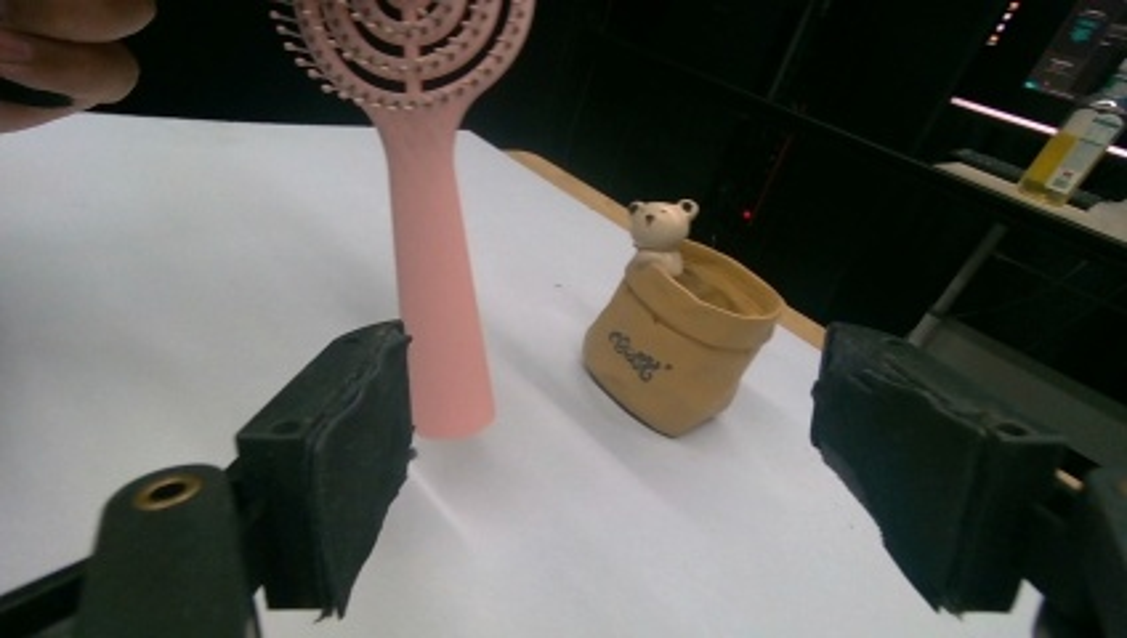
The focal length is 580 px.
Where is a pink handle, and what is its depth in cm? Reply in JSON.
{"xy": [453, 389], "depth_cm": 19.5}
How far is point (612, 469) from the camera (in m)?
0.263
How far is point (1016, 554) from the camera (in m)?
0.066
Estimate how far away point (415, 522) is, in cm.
21.1
